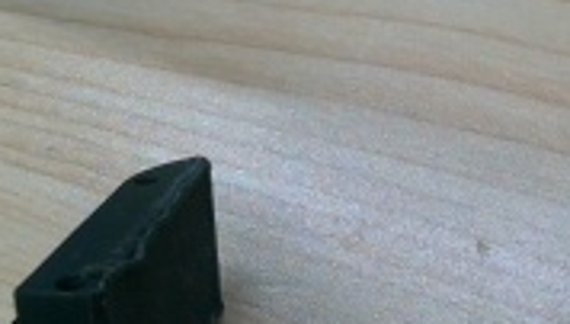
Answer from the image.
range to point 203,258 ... 9 cm
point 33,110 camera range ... 13 cm
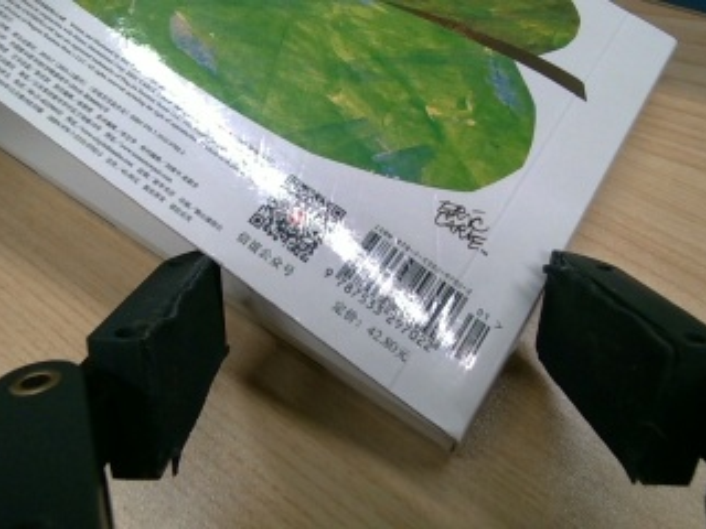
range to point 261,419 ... 10 cm
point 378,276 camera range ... 9 cm
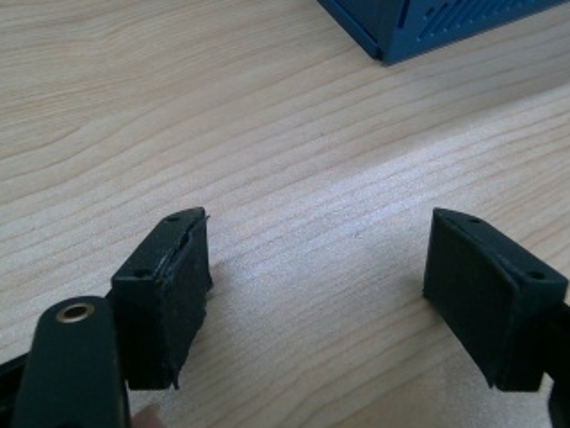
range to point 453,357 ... 10 cm
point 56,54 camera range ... 16 cm
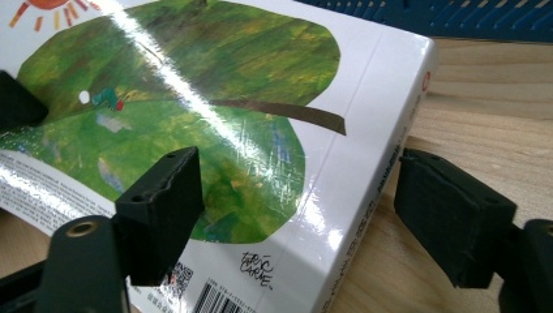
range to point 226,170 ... 9 cm
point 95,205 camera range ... 10 cm
